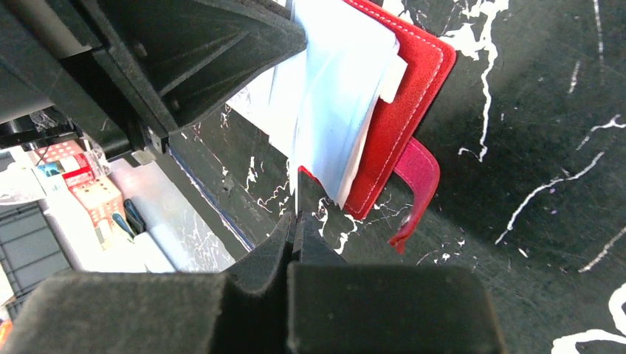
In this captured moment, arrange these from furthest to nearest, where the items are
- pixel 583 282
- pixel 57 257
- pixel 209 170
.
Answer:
1. pixel 57 257
2. pixel 209 170
3. pixel 583 282

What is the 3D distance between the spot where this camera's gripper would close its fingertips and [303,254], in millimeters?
59

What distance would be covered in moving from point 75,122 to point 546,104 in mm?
161

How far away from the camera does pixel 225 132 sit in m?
0.27

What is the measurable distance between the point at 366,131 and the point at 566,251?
0.09m

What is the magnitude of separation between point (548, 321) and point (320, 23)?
0.549 feet

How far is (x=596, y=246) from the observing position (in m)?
0.11

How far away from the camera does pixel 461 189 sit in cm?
14.2

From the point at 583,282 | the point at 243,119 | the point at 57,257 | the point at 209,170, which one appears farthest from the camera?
the point at 57,257

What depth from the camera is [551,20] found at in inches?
3.89

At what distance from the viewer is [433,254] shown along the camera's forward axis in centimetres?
16.7

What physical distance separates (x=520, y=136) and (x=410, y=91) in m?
0.05

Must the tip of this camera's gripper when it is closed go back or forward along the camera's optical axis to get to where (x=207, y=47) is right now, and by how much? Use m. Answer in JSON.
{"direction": "back", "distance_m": 0.018}

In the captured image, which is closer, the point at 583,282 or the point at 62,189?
the point at 583,282

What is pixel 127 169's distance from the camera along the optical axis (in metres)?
0.60

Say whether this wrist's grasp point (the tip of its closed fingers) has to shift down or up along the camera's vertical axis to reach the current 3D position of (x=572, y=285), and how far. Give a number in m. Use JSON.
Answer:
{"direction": "down", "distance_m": 0.024}

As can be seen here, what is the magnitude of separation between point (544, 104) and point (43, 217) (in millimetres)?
2860

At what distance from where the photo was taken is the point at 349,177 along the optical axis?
0.17m

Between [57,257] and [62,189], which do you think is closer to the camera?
[62,189]

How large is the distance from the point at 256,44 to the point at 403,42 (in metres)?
0.06

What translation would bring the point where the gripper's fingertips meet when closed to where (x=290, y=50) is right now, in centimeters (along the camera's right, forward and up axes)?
(-0.3, 0.5, 8.0)

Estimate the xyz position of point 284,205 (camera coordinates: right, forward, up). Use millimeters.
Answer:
(-23, 252, -20)

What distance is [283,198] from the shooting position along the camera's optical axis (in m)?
0.25

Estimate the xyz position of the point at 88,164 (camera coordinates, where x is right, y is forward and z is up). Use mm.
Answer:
(-482, 678, 35)

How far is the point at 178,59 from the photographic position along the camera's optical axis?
0.13m

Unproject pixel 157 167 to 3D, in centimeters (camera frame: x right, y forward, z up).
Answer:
(-22.2, 45.4, 1.9)
